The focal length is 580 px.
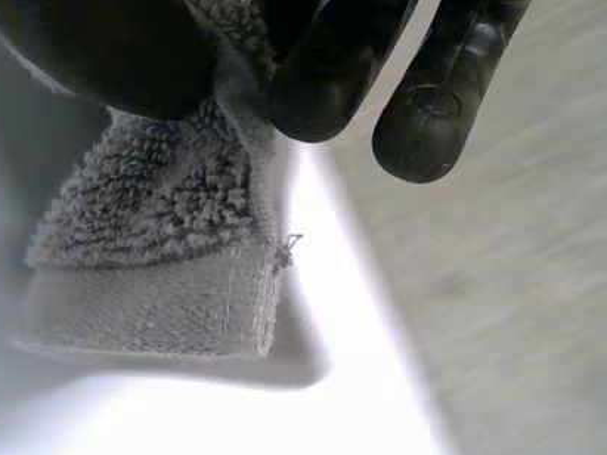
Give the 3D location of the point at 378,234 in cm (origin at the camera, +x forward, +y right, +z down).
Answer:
(63.0, 7.8, 0.6)

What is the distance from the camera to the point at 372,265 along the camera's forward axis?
63.3 centimetres

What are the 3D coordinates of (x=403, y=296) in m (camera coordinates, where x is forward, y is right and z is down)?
(0.619, 0.101, 0.069)

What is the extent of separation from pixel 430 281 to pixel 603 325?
0.496 feet

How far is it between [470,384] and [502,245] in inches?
5.39

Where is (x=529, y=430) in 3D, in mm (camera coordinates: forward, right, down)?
(571, 204, 184)

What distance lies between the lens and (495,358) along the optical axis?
0.583 meters

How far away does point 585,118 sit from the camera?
0.556 m

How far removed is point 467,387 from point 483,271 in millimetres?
113

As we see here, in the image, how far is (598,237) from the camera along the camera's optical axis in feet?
1.806

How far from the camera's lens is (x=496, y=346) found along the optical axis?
58.3 cm

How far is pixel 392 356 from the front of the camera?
62.2 cm

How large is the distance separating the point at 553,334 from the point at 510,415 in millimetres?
86

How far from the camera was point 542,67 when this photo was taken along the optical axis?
57.0cm

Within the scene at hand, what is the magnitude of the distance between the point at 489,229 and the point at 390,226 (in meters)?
0.097

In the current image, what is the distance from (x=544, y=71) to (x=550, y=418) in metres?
0.320

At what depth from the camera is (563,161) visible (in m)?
0.563

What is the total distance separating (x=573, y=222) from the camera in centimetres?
55.9
